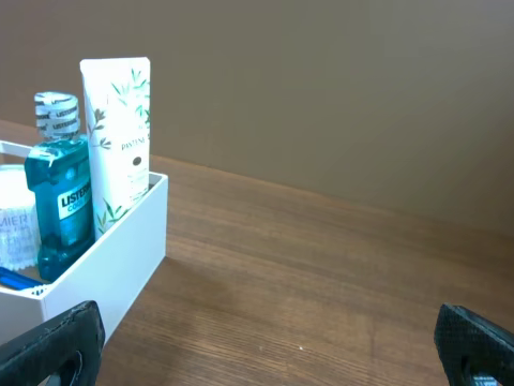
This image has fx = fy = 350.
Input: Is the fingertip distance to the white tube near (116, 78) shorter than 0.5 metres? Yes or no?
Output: yes
